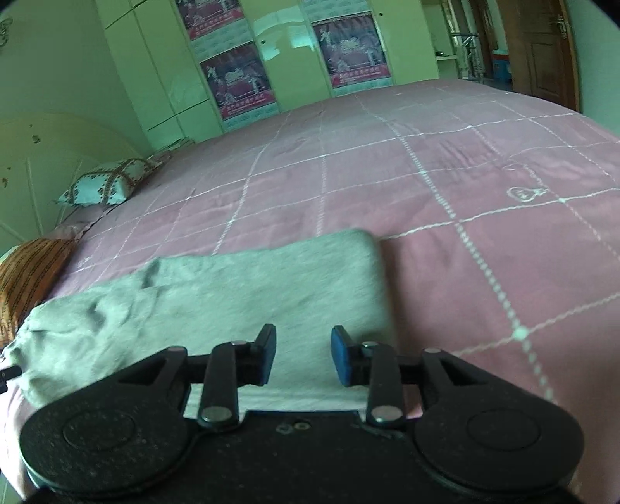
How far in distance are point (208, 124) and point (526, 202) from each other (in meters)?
1.891

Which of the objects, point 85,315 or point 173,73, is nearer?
point 85,315

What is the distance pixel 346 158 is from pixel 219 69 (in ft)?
5.065

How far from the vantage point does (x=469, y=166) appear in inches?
12.79

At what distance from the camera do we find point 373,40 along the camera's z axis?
131.4cm

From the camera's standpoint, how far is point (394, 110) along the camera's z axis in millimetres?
643

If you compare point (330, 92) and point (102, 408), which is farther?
point (330, 92)

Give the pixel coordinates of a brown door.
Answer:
(543, 49)

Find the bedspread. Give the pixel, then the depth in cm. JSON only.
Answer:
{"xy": [465, 193], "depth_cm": 28.1}

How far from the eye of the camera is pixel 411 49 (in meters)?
1.323

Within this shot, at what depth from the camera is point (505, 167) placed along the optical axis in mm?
296

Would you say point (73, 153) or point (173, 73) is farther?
point (173, 73)

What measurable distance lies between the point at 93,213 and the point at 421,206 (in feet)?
3.425

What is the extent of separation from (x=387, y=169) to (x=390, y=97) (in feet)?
1.977

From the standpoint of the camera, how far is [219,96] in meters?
1.553

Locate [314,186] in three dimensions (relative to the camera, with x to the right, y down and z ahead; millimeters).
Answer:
(13, -115, 410)

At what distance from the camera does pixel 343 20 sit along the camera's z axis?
1.238 metres

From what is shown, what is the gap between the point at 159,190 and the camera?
0.735 metres

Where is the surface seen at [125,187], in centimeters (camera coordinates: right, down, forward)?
(-64.4, -28.1, 86.5)

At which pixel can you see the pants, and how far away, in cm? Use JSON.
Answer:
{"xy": [248, 295], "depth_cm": 25.8}
